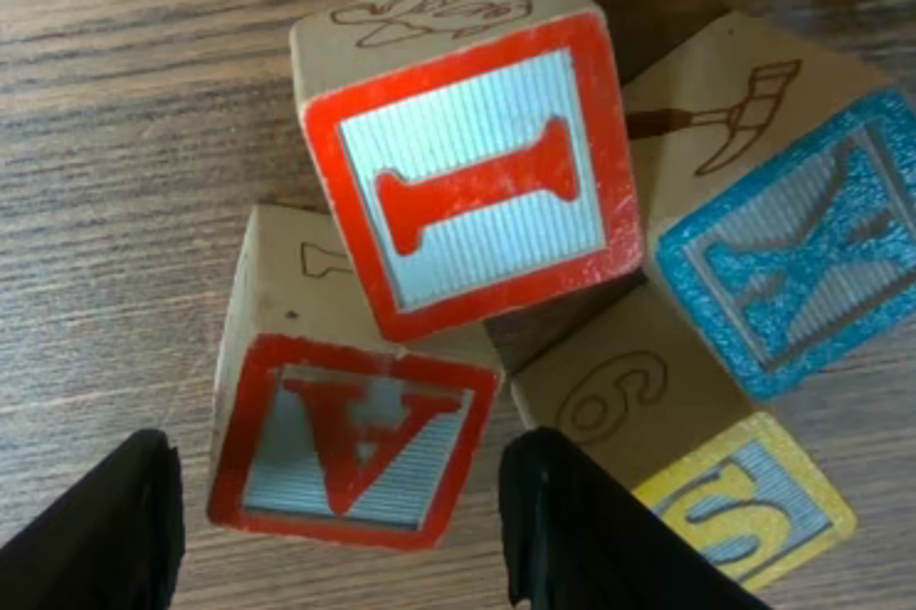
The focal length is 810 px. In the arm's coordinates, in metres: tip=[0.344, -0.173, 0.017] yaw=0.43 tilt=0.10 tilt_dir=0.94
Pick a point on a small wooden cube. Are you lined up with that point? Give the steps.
Small wooden cube: at (455, 72)
Spot straight below the gripper: (346, 470)
Gap right in the picture ≈ 0.010 m
Gap up in the picture ≈ 0.050 m
Picture right, in the arm's axes = (cos(yaw), sin(yaw)) = (cos(0.43), sin(0.43)) = (0.909, 0.417)
Picture up, in the arm's axes = (-sin(yaw), cos(yaw)) = (-0.417, 0.909)
Move = gap right × picture right + gap up × picture up = 0.010 × (0.909, 0.417) + 0.050 × (-0.417, 0.909) = (-0.012, 0.050) m
Target = tip + move = (0.344, -0.173) + (-0.012, 0.050) = (0.332, -0.123) m
Distance to move = √((-0.012)² + 0.050²) = 0.051 m
Lined up (within 0.02 m)? 0.051 ≥ 0.02, so no
